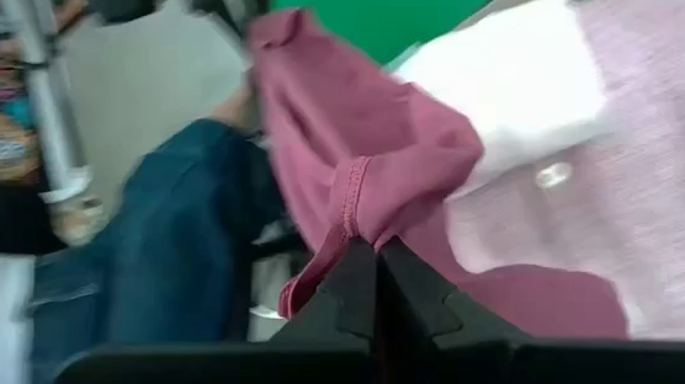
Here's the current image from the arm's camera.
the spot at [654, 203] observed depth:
24 cm
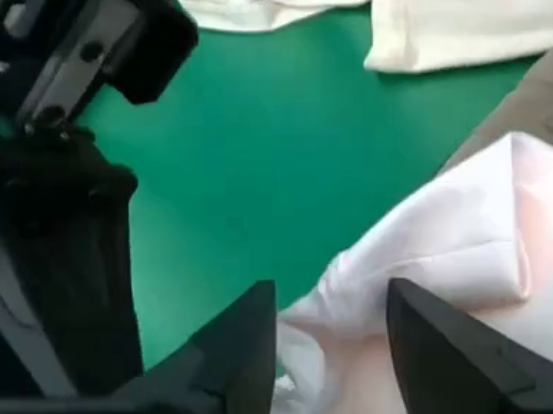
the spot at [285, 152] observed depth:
37 cm
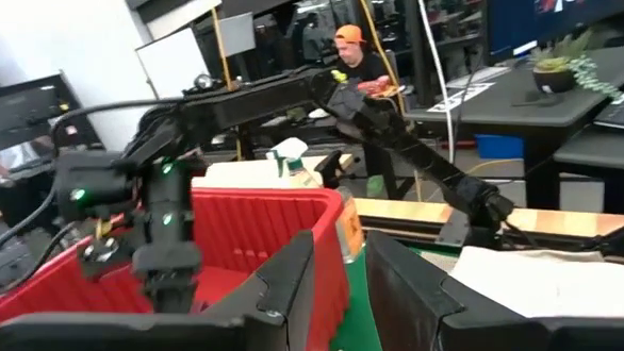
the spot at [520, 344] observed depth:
4 cm
